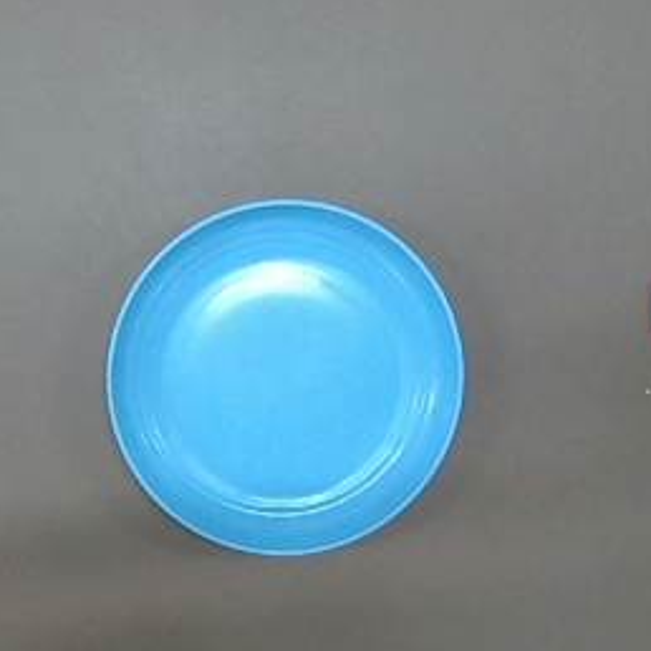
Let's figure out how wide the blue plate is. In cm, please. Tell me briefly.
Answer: 19.8 centimetres or so.
